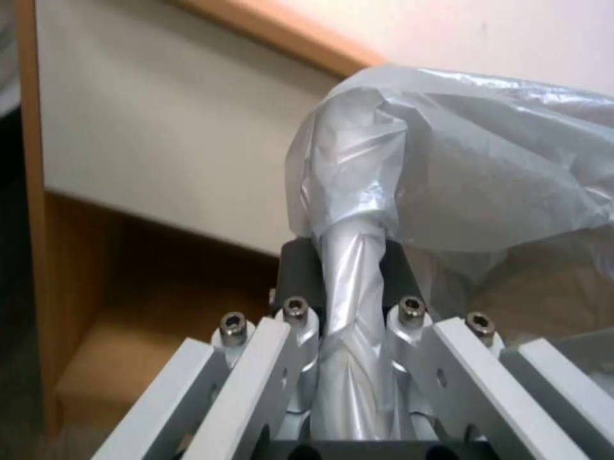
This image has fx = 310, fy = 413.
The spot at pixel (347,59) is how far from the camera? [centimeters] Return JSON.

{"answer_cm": 23.4}

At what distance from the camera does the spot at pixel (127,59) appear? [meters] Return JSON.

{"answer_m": 0.233}

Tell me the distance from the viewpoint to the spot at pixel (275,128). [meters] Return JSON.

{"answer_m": 0.265}

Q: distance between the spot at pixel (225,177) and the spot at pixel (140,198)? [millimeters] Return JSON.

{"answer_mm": 78}

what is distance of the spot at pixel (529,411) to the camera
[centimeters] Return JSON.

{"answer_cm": 6.2}

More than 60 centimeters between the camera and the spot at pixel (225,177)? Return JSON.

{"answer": false}

